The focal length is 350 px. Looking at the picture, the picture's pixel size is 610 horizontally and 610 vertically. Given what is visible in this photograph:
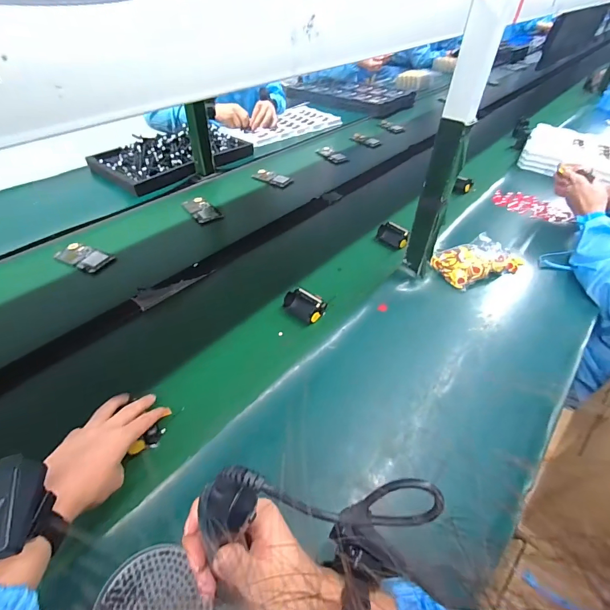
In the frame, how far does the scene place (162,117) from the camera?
1.26 m

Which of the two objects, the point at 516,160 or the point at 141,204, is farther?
the point at 516,160

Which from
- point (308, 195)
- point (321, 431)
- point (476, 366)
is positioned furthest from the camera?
point (308, 195)

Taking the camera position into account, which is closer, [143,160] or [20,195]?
[143,160]

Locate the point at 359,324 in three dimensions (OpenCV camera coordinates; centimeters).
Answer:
(9.7, 3.5, 62.8)

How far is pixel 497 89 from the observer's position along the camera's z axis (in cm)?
230.6

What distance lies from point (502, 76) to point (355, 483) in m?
2.72

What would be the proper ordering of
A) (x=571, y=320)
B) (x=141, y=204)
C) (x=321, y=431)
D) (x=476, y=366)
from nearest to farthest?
(x=321, y=431) → (x=476, y=366) → (x=571, y=320) → (x=141, y=204)

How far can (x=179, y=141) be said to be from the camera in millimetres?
1021

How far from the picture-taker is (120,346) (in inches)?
24.61

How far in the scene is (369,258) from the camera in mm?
799

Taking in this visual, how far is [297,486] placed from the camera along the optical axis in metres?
0.46

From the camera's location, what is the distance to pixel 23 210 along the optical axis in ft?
3.93

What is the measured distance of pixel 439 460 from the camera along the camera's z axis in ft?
1.55

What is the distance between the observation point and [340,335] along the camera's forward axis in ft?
1.99

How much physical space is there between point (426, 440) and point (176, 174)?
92.9 cm

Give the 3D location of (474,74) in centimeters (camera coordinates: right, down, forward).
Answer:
(23.1, -31.4, 47.9)

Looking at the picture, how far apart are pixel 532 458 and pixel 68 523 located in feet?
1.79

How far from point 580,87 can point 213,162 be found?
7.155 feet

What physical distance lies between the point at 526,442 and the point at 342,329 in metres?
0.31

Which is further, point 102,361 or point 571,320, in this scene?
point 571,320

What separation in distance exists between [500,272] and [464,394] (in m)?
0.33

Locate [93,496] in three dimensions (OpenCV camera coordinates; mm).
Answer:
(-216, 196, 359)
